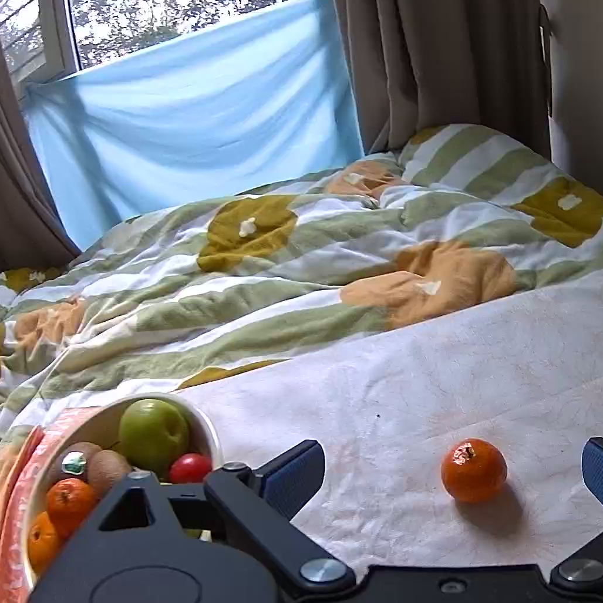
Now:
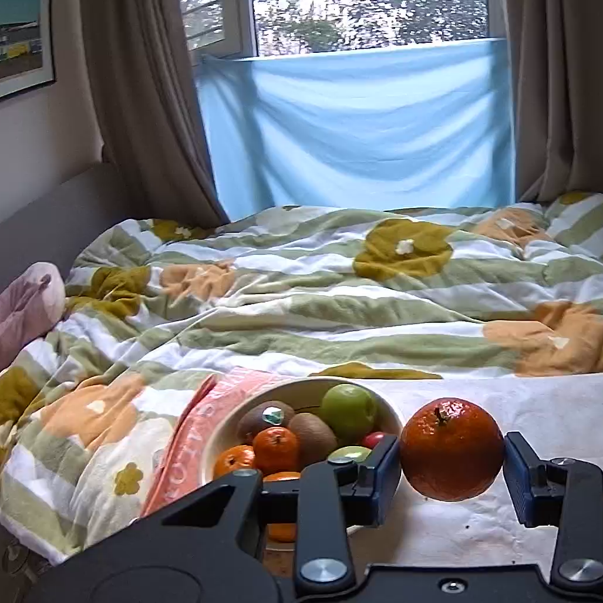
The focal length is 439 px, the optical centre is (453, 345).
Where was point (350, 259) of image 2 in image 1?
[194, 256]
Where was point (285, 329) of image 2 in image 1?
[137, 350]
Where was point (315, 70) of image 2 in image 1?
[137, 70]
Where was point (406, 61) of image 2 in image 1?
[229, 37]
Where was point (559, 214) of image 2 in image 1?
[413, 155]
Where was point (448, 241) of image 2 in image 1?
[291, 208]
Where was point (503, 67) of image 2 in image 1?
[331, 20]
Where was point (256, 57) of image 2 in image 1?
[78, 72]
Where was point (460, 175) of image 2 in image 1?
[303, 142]
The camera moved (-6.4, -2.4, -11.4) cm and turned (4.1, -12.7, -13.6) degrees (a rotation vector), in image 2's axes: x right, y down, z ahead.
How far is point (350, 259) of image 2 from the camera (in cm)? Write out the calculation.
Match in image 1: (194, 256)
Lens distortion: too large to triangulate
Depth by eye ≈ 107.1 cm
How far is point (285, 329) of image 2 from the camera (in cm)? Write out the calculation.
Match in image 1: (137, 350)
Lens distortion: too large to triangulate
Depth by eye ≈ 89.3 cm
